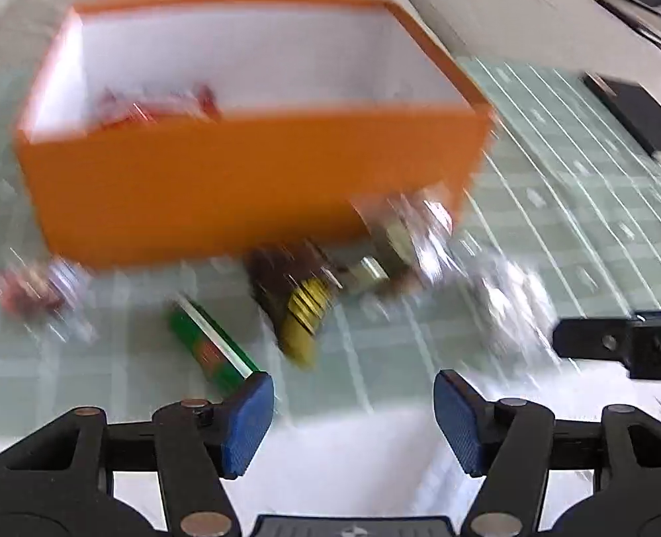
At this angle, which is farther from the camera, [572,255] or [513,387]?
[572,255]

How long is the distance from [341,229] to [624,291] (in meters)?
0.251

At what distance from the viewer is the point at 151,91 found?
42.8cm

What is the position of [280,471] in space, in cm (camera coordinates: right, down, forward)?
(-2.8, 10.9, 24.9)

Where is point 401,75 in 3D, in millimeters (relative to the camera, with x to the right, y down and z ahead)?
(63, -174, 420)

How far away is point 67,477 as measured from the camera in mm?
67

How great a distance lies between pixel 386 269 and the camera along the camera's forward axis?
0.336m

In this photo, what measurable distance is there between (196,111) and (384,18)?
19.8cm

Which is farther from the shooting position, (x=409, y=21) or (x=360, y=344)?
(x=409, y=21)

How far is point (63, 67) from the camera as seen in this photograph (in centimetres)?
31.6

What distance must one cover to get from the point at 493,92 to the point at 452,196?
30.3cm

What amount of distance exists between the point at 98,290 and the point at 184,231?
0.244 ft

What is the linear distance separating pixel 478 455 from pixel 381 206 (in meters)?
0.240

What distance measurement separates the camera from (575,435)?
88 mm

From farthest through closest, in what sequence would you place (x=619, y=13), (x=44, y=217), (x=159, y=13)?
(x=619, y=13)
(x=159, y=13)
(x=44, y=217)

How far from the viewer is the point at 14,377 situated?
10.00 inches

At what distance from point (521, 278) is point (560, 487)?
15.5cm

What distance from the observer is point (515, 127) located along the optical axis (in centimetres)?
51.5

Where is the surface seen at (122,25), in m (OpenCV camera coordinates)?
(-0.184, -0.211, 0.368)

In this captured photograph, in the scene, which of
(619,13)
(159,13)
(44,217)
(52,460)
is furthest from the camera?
(619,13)

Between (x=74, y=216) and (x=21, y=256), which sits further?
(x=21, y=256)

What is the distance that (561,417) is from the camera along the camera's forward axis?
0.289 m

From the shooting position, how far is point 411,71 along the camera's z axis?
1.318ft
